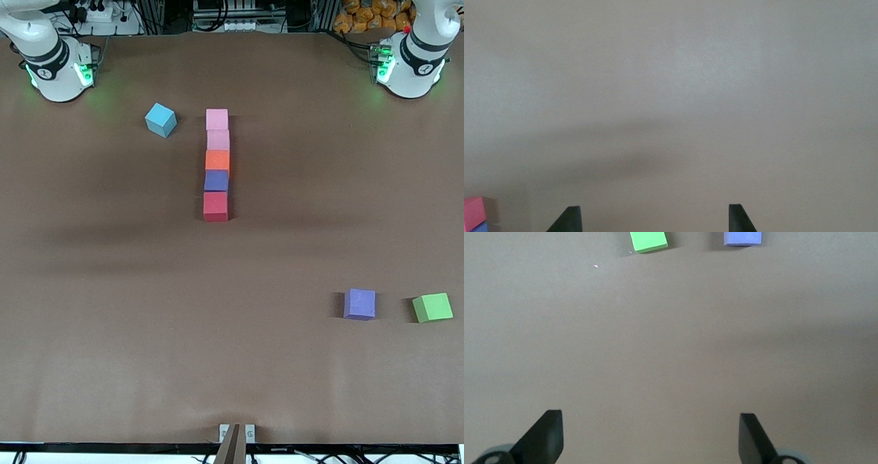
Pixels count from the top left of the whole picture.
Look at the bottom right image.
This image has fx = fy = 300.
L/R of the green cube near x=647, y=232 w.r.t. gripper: Left
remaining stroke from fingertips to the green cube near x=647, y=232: 15.6 inches
